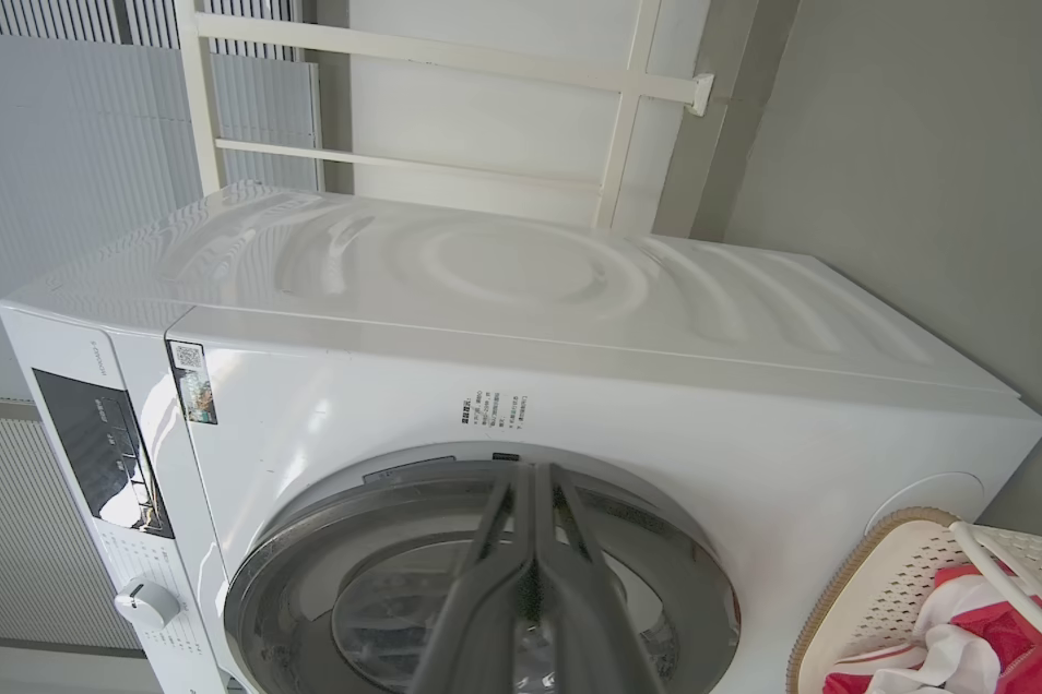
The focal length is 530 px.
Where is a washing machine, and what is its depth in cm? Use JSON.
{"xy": [311, 356], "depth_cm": 39.0}
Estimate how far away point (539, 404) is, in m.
0.410
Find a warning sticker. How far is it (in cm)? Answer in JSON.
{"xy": [185, 353], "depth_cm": 39.2}
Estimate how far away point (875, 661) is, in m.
0.494
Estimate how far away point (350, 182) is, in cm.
121.2
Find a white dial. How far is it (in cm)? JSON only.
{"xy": [146, 603], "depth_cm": 53.4}
